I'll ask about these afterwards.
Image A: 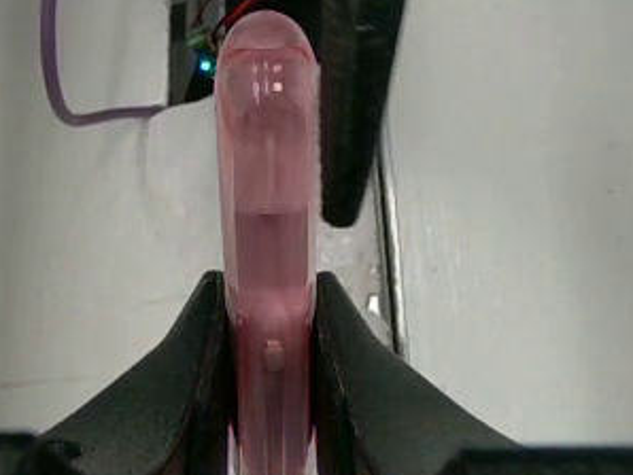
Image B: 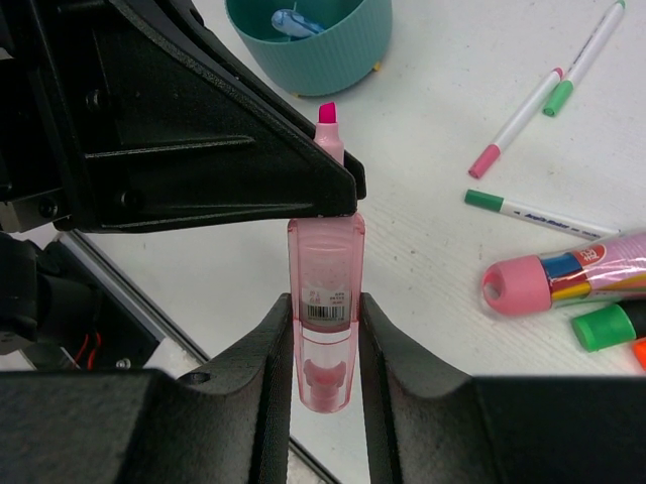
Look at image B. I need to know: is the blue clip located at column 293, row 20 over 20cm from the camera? Yep
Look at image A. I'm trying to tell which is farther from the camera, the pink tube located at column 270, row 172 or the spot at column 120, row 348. The spot at column 120, row 348
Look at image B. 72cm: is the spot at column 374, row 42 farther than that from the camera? Nope
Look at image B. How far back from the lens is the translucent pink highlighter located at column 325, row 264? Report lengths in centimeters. 13cm
